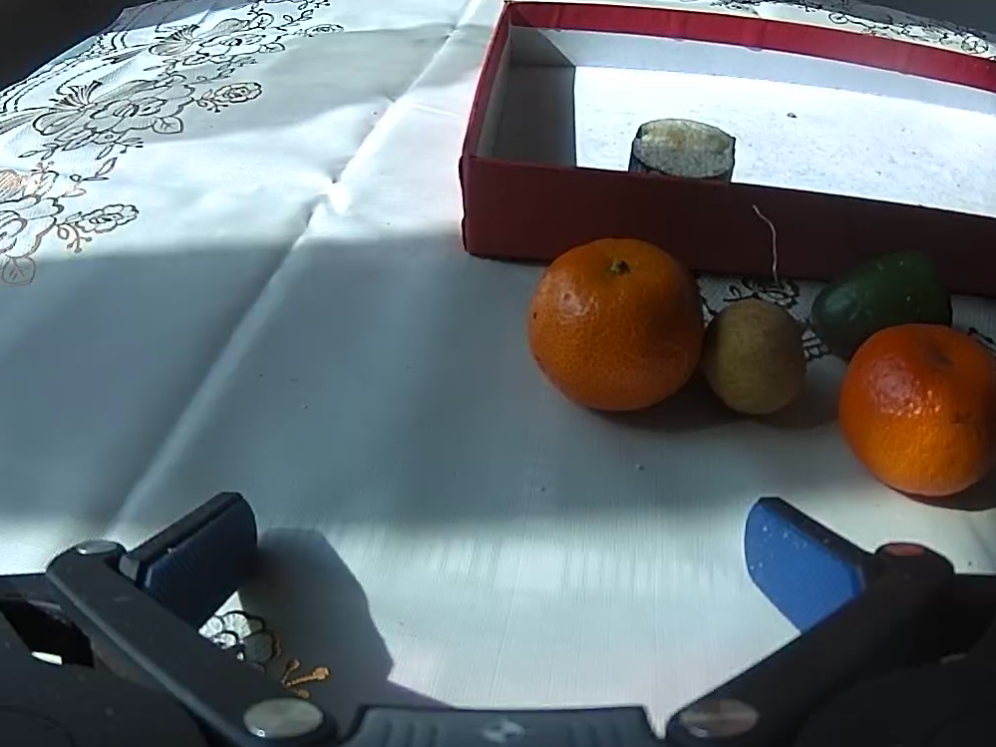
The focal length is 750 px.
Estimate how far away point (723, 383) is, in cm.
17.6
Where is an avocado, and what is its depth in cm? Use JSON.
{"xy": [890, 290], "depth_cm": 18.7}
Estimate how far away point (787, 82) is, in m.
0.362
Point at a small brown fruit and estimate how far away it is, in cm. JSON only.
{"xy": [752, 362], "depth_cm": 17.1}
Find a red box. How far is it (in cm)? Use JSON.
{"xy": [929, 124], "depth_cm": 33.9}
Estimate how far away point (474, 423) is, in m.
0.182
